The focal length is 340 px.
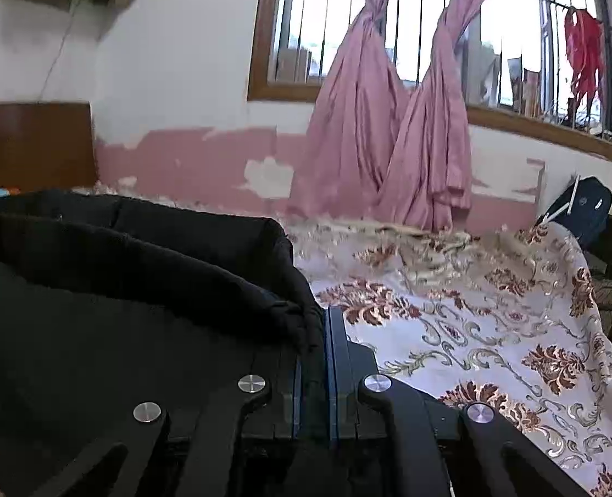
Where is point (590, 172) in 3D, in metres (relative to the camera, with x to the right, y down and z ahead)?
(1.213, -0.308, 1.033)

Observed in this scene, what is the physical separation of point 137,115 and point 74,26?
2.045 feet

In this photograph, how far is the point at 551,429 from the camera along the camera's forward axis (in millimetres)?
376

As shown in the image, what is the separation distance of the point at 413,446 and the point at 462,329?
0.648 m

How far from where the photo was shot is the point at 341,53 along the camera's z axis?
1.119 metres

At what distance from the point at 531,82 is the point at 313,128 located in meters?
0.928

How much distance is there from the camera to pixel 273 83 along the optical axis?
4.024 ft

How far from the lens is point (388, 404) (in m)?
0.072

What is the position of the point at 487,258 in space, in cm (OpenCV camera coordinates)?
(61.3, 3.9, 102.7)

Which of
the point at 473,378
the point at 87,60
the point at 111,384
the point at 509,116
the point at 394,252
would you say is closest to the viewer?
the point at 111,384

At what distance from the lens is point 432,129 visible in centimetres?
109.8

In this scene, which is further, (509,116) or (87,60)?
(87,60)

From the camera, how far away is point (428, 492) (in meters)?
0.045

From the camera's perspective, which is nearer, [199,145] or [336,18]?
[336,18]

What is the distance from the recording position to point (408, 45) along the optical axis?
1.105 metres

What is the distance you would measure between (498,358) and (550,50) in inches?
51.40

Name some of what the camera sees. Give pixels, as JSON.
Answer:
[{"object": "black garment", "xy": [114, 300]}]

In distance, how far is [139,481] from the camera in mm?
47
